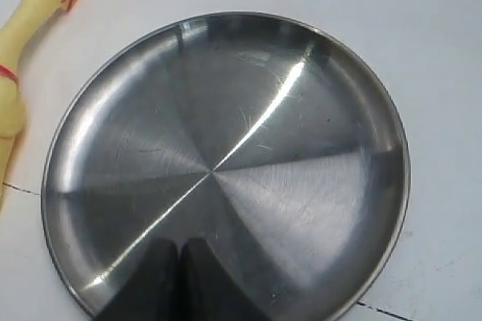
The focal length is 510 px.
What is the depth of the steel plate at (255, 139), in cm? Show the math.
True size ≈ 27.2 cm
Edges: (49, 150), (409, 191)
Apparent size = √((409 − 49)² + (191 − 150)²) = 362 px
Depth = focal length × true size ÷ apparent size = 510 × 27.2 ÷ 362 = 38.3 cm
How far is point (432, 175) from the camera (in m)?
0.346
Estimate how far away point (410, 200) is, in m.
0.344
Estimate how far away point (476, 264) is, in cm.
31.8
